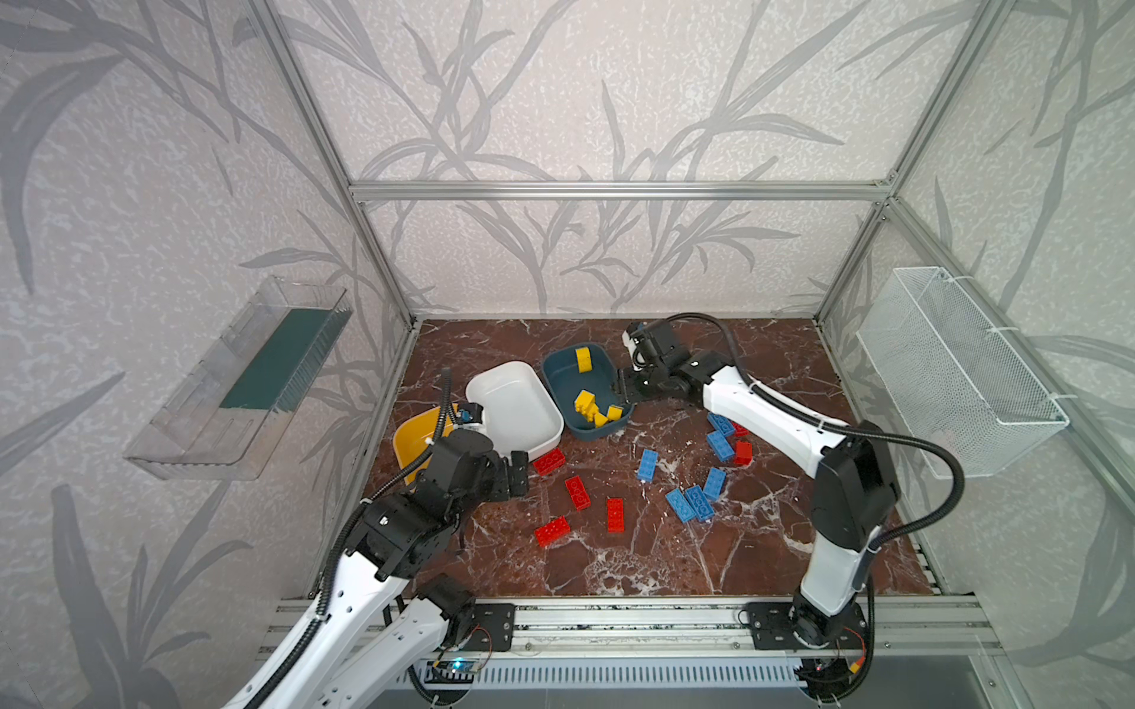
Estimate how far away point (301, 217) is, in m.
0.84
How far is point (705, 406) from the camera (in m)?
0.63
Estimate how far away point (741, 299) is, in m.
1.24
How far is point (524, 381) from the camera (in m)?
1.07
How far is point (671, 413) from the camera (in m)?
1.03
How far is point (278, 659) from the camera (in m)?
0.41
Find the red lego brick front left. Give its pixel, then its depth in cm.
(556, 529), 84.0 cm
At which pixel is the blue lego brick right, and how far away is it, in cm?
(713, 485), 90.3 cm
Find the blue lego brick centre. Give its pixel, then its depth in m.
(648, 465), 0.935 m
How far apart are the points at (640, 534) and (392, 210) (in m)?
0.91
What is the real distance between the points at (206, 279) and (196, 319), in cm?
6.2
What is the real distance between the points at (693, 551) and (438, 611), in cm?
46.1
